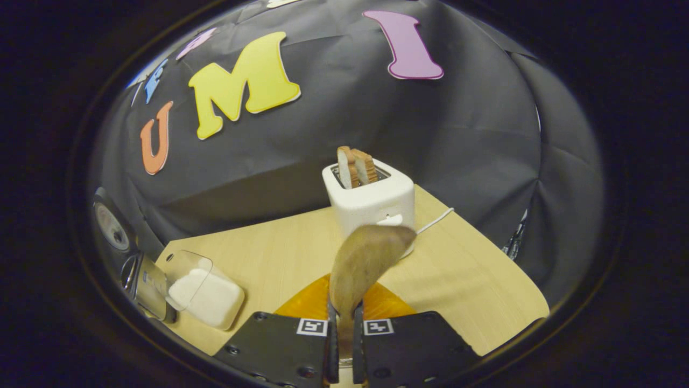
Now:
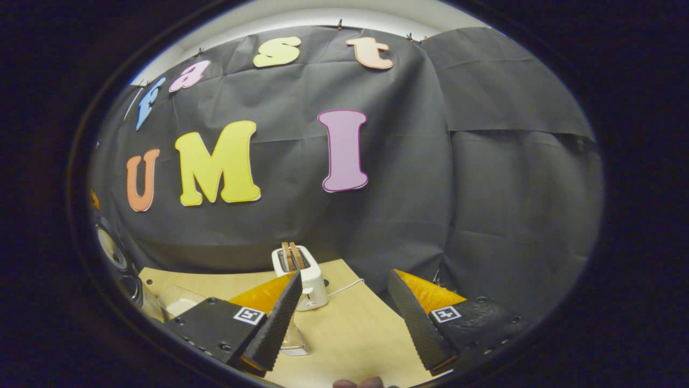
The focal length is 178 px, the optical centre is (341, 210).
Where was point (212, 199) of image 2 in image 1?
[235, 117]
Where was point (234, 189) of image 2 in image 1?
[263, 94]
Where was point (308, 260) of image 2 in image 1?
[384, 168]
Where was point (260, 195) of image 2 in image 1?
[300, 93]
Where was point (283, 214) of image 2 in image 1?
[337, 114]
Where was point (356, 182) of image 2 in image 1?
[429, 72]
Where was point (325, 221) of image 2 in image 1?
[397, 124]
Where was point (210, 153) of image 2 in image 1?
[229, 71]
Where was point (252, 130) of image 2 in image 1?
[281, 37]
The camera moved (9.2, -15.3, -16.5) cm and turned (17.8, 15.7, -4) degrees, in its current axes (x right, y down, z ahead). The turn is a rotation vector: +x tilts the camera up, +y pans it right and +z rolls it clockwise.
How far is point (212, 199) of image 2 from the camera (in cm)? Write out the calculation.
Same point in image 1: (235, 117)
Lens distortion: too large to triangulate
Depth by eye: about 49.4 cm
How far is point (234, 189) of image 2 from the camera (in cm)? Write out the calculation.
Same point in image 1: (263, 94)
Lens distortion: too large to triangulate
Depth by eye: about 50.7 cm
